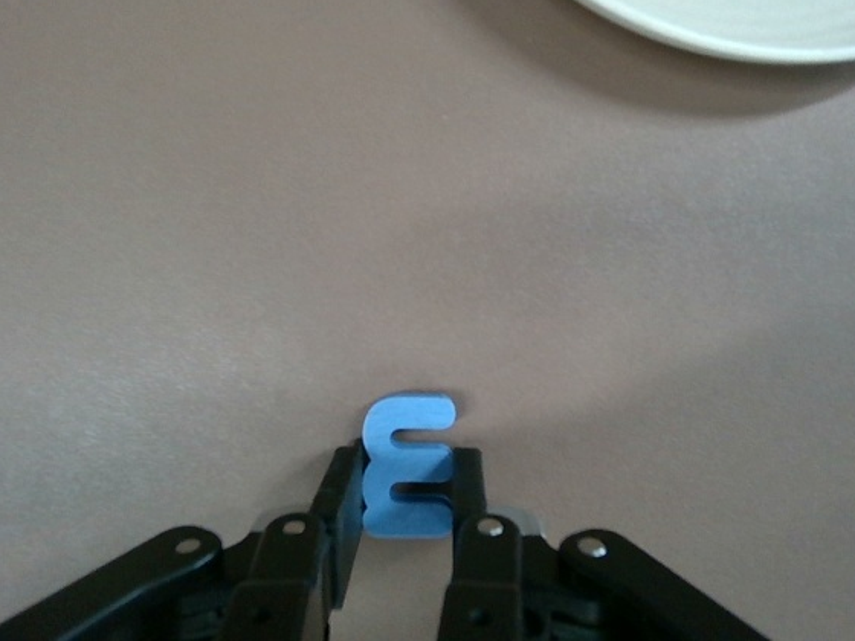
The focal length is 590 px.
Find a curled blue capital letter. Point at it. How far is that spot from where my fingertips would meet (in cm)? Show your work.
Where the fingertips would meet: at (405, 505), depth ≈ 16.4 cm
Curled blue capital letter: at (393, 518), depth ≈ 14.9 cm
Ahead = object depth - fingertip depth = 14.9 - 16.4 = -1.5 cm
Right of the fingertips ≈ -0.2 cm
Down from the fingertips ≈ -0.2 cm
Distance = sqrt(ahead^2 + right^2 + down^2) = sqrt((-1.5)^2 + (-0.2)^2 + (-0.2)^2) = 1.5 cm
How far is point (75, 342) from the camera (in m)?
0.164
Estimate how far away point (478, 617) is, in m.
0.086
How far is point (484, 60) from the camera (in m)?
0.170
